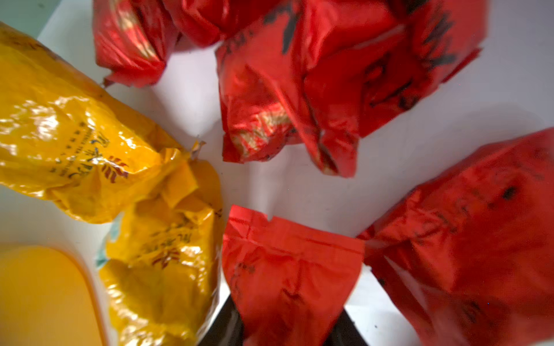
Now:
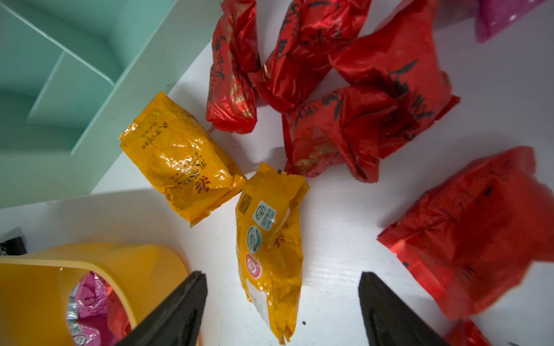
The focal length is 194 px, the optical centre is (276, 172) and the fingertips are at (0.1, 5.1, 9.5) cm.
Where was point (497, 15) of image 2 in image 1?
out of view
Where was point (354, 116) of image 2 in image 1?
[323, 53]
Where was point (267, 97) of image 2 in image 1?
[179, 18]
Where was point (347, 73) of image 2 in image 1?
out of view
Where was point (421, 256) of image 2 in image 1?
[405, 278]
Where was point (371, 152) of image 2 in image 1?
[348, 126]
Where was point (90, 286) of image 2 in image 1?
out of view
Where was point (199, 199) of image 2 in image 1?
[115, 192]
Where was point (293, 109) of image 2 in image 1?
[224, 43]
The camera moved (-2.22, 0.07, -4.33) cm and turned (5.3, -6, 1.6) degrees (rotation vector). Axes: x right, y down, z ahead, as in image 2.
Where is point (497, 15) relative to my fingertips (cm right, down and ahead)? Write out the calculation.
Match in image 1: out of view, so can't triangulate
Estimated depth ≈ 10.0 cm
Right of the camera ≈ 11.4 cm
Down from the camera ≈ -7.6 cm
Offset = (right, down, depth) − fingertips = (11.4, -7.6, 10.0) − (0.1, 5.1, 9.5) = (11.3, -12.7, 0.5) cm
Between the fingers? no
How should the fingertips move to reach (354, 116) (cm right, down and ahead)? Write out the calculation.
Match in image 1: (323, 53)
Lens distortion: small
Without the rotation = (323, 53) rotated by (-5.3, 6, -1.6) degrees = (339, 72)
Parallax in y = 72 − 116 = -44 px
Pixels from centre = 72 − 172 = -100 px
Depth = (focal length × move down − pixels from centre × move ahead) ÷ parallax = (194 × 0.07 − (-100) × (-4.33)) ÷ (-44) = (13.58 − 433) ÷ (-44) = -419.42 ÷ (-44) = 9.5 cm
Right of the camera ≈ 3.8 cm
Down from the camera ≈ -2.6 cm
Offset = (right, down, depth) − fingertips = (3.8, -2.6, 9.5) − (0.1, 5.1, 9.5) = (3.7, -7.7, 0.0) cm
Between the fingers? no
